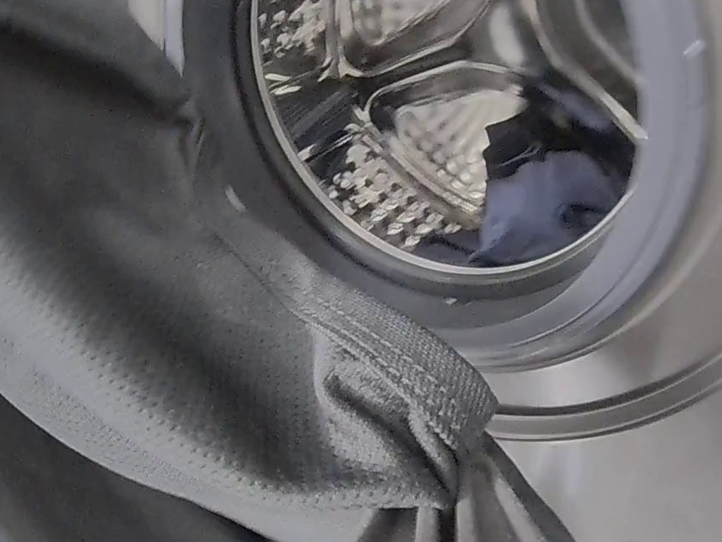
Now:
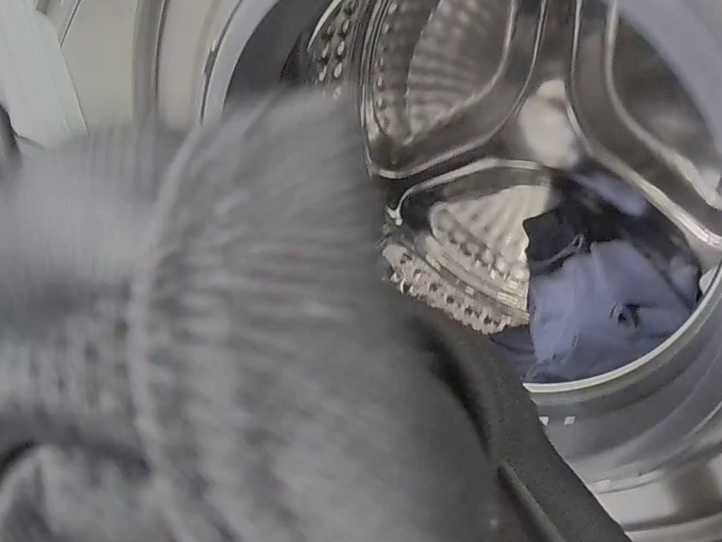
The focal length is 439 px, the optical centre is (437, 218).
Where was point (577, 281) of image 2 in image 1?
[528, 184]
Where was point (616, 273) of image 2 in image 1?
[567, 177]
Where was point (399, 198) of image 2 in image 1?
[367, 99]
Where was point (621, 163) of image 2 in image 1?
[590, 80]
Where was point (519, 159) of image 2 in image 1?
[485, 62]
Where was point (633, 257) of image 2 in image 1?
[587, 166]
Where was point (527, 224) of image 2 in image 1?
[490, 129]
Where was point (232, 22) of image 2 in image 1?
out of view
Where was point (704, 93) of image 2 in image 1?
out of view
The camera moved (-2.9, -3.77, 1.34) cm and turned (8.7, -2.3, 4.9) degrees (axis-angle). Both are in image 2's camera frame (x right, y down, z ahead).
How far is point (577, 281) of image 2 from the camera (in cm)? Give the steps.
In image 1: (528, 184)
Lens distortion: small
With the camera's turn undone = (528, 184) rotated by (-8.7, 2.3, -4.9) degrees = (546, 242)
Disparity in y = 242 - 281 = -39 px
Pixels from centre = 242 - 218 = 24 px
Depth = (focal length * move down - pixels from centre * move ahead) / disparity = (439 * (-3.77) - 24 * 1.34) / (-39) = (-1655.03 - 32.16) / (-39) = -1687.19 / (-39) = 43.3 cm
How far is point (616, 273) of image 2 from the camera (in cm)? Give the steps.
In image 1: (567, 177)
Lens distortion: too large to triangulate
Estimated depth: about 40.2 cm
